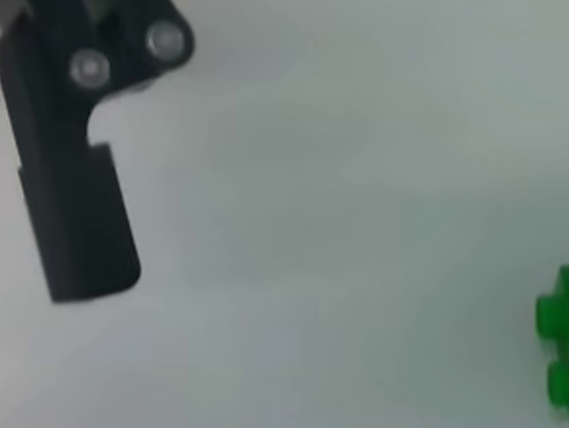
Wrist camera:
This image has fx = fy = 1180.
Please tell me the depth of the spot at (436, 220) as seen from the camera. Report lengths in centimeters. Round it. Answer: 26 centimeters.
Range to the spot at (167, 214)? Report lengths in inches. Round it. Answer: 11 inches.
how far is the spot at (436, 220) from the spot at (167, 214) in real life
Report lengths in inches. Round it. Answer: 2 inches.
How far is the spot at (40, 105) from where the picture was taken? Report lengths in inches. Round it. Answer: 6 inches.
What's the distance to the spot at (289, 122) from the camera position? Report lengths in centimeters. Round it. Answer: 28 centimeters.
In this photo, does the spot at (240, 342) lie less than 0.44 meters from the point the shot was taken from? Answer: Yep.
